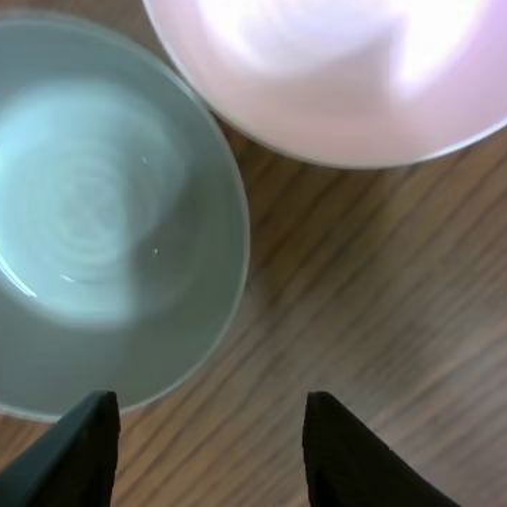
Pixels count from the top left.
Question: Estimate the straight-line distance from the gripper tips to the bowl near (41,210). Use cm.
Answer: 11.5

